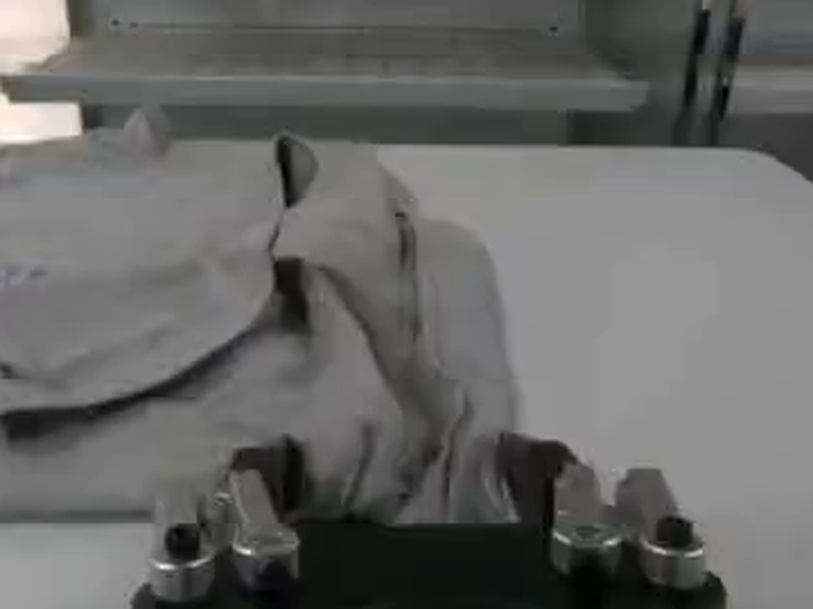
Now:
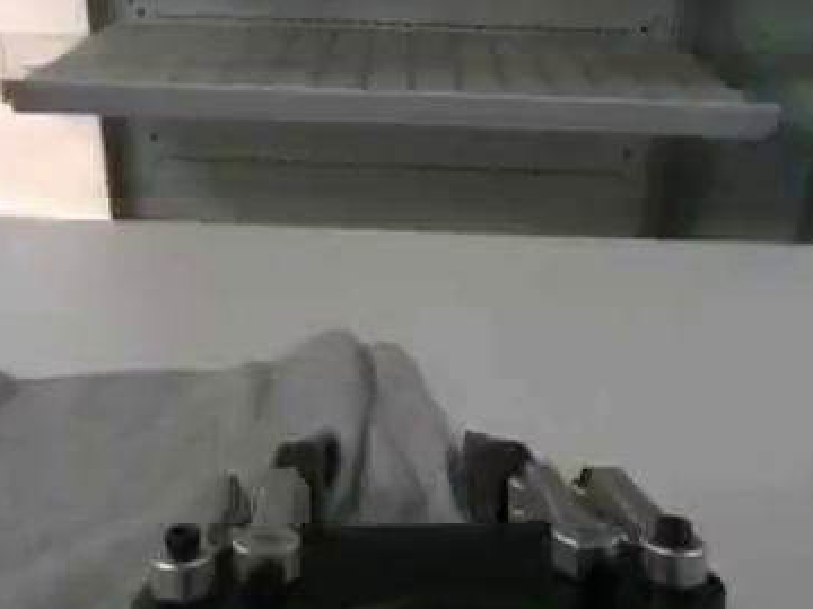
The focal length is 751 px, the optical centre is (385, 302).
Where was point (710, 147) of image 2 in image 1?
[607, 126]
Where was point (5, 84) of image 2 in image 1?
[3, 78]
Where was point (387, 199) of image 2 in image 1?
hidden
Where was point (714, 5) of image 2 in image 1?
[608, 7]
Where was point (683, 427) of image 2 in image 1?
[456, 218]
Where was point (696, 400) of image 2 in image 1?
[470, 209]
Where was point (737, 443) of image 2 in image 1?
[485, 224]
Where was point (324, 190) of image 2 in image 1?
hidden
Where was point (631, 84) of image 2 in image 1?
[532, 71]
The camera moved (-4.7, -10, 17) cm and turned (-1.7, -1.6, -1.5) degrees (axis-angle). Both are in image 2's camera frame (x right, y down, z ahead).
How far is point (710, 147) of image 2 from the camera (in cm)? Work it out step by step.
Match in image 1: (607, 126)
Lens distortion: small
With the camera's turn undone = (607, 126) rotated by (1.7, 1.6, 1.5) degrees = (637, 107)
Shift in x = 637 - 710 = -73 px
Pixels from centre = 637 - 385 = 252 px
Depth = (focal length · move right - pixels from centre · move ahead) / shift = (751 · (-4.7) - 252 · 17) / (-73) = (-3529.7 - 4284) / (-73) = -7813.7 / (-73) = 107.0 cm
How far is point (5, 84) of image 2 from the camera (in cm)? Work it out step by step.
Match in image 1: (3, 78)
Lens distortion: small
With the camera's turn undone = (3, 78) rotated by (1.7, 1.6, 1.5) degrees = (32, 47)
Shift in y = 47 - 84 = -37 px
Pixels from centre = 47 - 302 = -255 px
Depth = (focal length · move down - pixels from centre · move ahead) / shift = (751 · (-10) - (-255) · 17) / (-37) = (-7510 - (-4335)) / (-37) = -3175 / (-37) = 85.8 cm
